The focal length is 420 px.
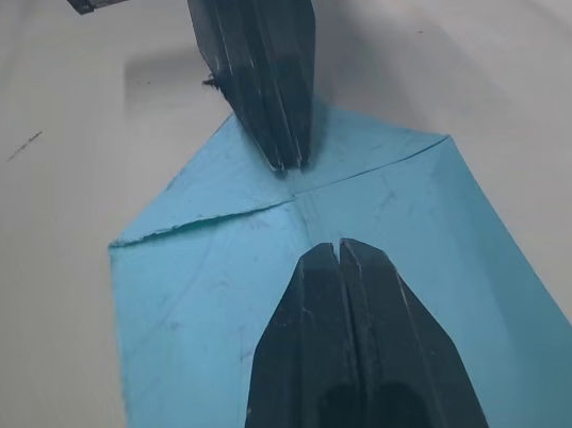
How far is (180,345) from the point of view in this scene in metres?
0.102

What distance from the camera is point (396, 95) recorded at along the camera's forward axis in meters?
0.151

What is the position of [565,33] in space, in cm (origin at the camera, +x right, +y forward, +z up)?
(12.1, 17.2, 7.8)

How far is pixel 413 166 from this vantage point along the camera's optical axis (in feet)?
0.410

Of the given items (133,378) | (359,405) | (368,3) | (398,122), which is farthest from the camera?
(368,3)

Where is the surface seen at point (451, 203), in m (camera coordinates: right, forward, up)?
(0.047, 0.115, 0.003)

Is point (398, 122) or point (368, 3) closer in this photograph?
point (398, 122)

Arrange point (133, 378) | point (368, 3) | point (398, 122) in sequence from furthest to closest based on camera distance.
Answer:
point (368, 3) > point (398, 122) > point (133, 378)

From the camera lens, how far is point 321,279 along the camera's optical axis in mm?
74

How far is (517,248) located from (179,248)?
3.58 inches

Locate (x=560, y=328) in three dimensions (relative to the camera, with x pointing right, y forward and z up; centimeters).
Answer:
(6.3, 9.3, -2.6)

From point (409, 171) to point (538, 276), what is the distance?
45 millimetres

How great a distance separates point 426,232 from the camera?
4.37 inches

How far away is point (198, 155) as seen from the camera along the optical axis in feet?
0.454

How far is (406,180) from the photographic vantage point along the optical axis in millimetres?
122

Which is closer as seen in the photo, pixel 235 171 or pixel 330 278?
pixel 330 278

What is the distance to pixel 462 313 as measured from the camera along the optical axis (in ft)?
0.318

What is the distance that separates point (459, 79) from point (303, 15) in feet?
0.233

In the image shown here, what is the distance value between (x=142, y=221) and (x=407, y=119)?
91 millimetres

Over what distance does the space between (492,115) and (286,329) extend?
0.383 feet

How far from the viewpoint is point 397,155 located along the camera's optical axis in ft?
0.420

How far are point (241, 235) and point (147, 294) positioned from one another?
0.029 metres
